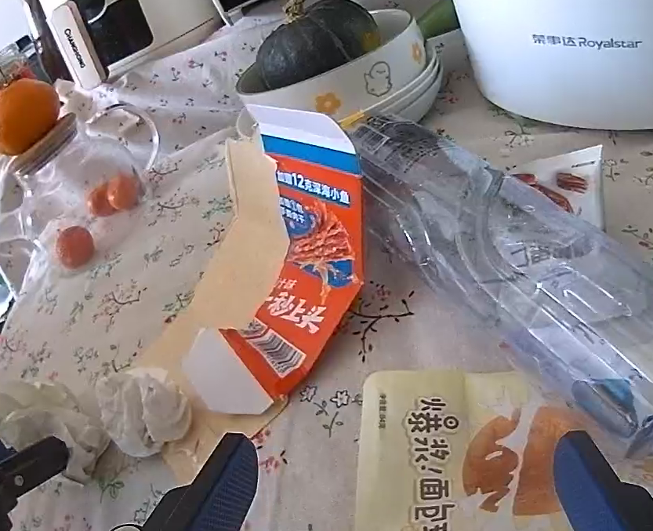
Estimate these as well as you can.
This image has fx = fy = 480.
the torn box distance to camera ... 0.26 metres
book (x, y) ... book not found
